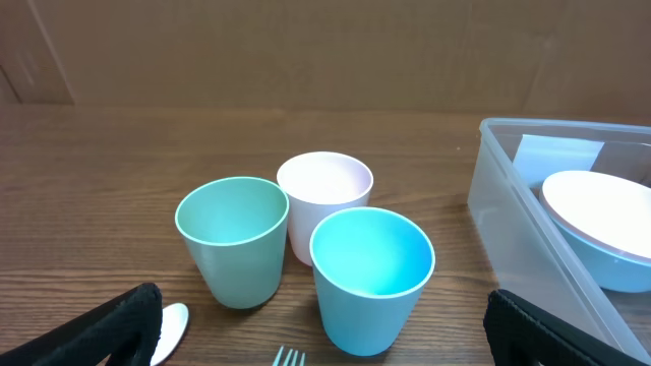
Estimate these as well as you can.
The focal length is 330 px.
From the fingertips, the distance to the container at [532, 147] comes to 32.4 cm.
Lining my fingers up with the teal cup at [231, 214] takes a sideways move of 7.9 cm to the left.
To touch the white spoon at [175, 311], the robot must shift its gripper 11.5 cm to the left, 12.5 cm down and 11.1 cm forward.
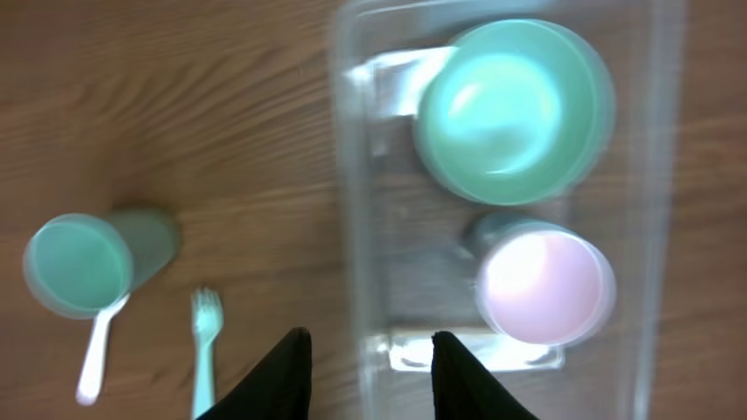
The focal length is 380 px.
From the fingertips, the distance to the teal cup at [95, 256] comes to 32.6 cm.
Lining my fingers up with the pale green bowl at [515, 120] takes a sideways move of 10.8 cm to the right.
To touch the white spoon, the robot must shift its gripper 29.5 cm to the left, 25.2 cm down and 20.4 cm forward.
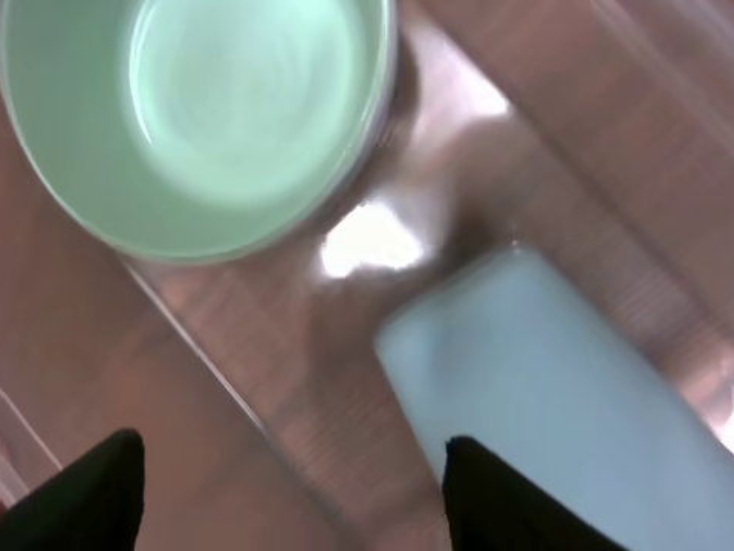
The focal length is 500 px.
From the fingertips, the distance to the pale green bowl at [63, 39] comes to 16.0 cm.
